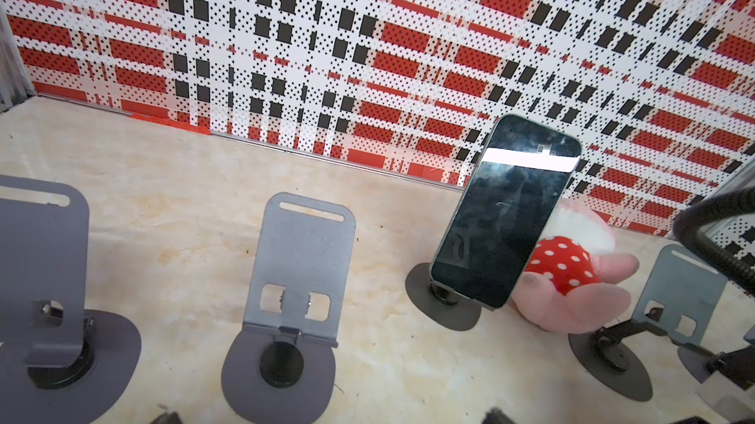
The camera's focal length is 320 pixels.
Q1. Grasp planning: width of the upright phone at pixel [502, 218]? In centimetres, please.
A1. 7.1 cm

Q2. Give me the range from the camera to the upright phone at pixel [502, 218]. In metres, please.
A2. 0.270 m

